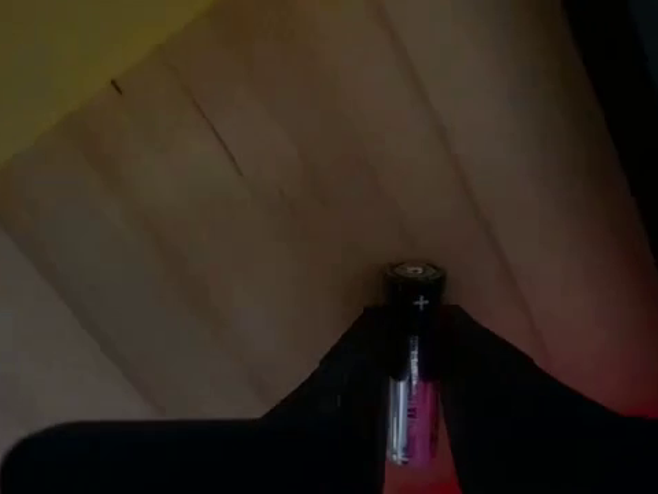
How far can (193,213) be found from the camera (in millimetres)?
101

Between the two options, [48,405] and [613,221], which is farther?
[48,405]

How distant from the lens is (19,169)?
0.10 metres

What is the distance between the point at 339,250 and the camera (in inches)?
4.03

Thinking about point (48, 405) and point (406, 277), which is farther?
point (48, 405)

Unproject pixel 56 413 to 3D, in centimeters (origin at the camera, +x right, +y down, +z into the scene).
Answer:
(-6.9, 4.2, 11.8)

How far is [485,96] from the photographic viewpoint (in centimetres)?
9.1

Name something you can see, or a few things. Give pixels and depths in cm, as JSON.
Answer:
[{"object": "battery", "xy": [414, 342], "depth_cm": 9.8}]

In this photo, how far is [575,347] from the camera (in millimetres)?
107

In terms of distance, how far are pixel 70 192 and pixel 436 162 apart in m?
0.08

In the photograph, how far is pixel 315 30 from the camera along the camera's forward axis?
0.09 metres

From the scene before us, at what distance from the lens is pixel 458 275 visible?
103mm

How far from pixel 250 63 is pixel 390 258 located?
0.05 metres

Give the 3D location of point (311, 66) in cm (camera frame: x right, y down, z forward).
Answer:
(-0.3, -3.7, 9.1)

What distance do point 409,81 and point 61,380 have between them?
110 mm

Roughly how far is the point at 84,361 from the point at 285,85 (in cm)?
8.2

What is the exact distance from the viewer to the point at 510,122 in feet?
0.30
